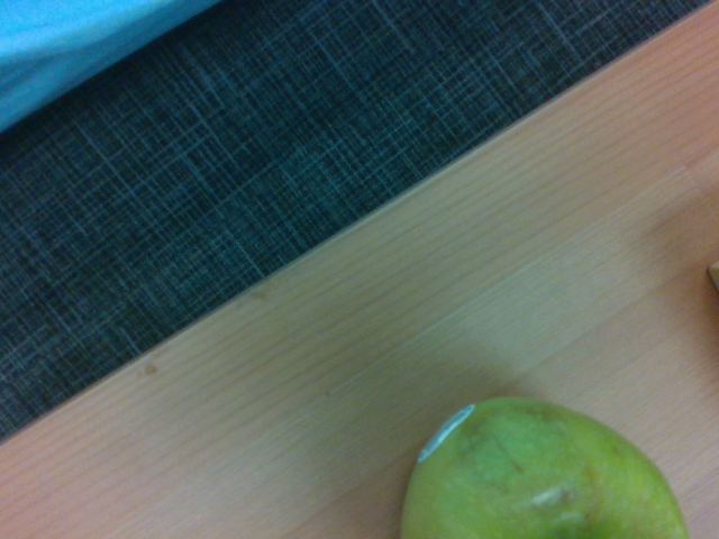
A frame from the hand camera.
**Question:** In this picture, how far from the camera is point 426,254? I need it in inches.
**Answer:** 8.0 in.

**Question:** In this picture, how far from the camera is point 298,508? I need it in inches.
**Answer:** 7.9 in.

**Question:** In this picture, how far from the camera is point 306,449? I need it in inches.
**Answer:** 7.9 in.

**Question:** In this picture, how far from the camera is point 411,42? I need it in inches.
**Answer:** 24.0 in.

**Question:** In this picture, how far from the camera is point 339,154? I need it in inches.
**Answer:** 24.1 in.

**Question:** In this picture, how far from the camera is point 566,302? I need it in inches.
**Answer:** 8.1 in.

